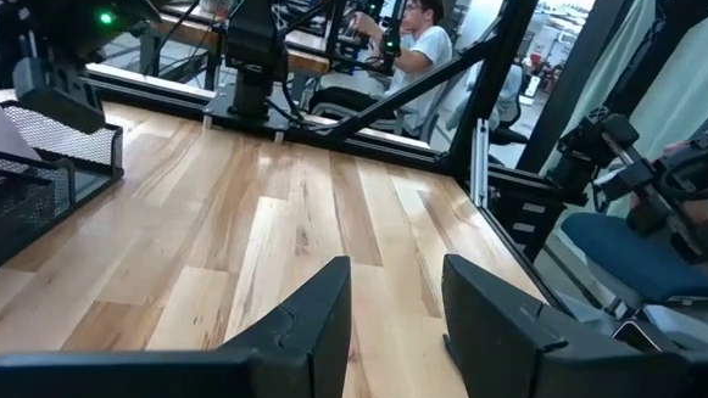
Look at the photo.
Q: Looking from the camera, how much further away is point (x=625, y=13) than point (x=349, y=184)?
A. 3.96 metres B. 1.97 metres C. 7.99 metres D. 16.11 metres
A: B. 1.97 metres
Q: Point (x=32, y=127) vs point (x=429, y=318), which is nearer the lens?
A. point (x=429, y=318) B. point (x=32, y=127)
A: A. point (x=429, y=318)
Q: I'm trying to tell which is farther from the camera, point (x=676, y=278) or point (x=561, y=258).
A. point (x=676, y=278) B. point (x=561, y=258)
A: B. point (x=561, y=258)
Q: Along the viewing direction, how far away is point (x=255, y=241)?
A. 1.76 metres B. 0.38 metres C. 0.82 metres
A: B. 0.38 metres
